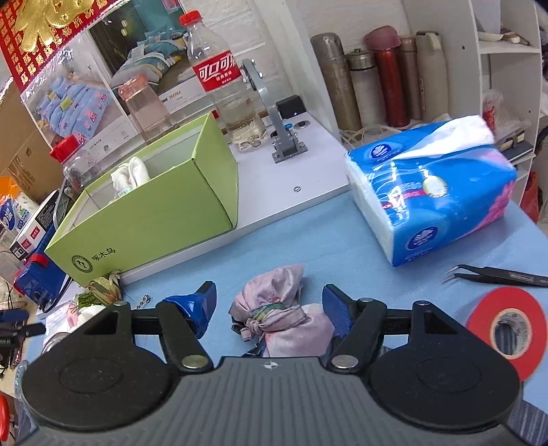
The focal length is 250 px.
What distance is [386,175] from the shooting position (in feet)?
0.542

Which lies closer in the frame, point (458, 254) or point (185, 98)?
point (458, 254)

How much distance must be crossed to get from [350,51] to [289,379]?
554 mm

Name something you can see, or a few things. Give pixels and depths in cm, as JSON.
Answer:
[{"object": "blue mat", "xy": [325, 237], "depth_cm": 22.6}, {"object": "white cloth", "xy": [132, 177], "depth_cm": 30.5}]

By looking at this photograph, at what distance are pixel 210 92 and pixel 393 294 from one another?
1.088 feet

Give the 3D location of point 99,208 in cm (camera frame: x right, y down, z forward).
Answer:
(-31.3, -2.9, 38.7)

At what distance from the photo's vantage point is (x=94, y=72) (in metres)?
0.335

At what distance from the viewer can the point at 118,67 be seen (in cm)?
34.8

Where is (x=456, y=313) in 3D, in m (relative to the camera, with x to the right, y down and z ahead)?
(0.127, 0.061, 0.135)

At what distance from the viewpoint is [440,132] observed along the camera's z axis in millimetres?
160

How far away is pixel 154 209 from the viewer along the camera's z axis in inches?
9.07

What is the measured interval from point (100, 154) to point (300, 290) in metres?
0.498

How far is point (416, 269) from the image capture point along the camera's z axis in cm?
17.0

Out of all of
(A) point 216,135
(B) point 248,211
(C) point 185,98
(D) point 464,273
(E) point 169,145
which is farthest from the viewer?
(C) point 185,98

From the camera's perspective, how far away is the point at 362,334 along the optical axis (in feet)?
0.223

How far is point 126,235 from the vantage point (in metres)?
0.248

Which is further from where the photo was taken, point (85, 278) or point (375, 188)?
point (85, 278)

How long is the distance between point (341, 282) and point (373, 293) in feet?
0.089
